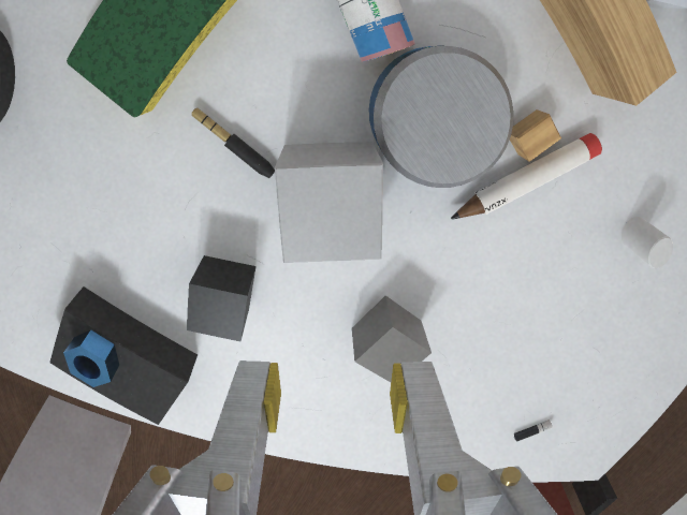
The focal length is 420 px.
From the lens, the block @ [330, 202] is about 219 mm away.
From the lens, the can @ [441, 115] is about 220 mm away.
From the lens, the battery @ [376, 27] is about 198 mm away.
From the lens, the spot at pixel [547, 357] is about 359 mm away.
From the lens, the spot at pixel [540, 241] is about 300 mm away.
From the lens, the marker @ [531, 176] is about 258 mm away.
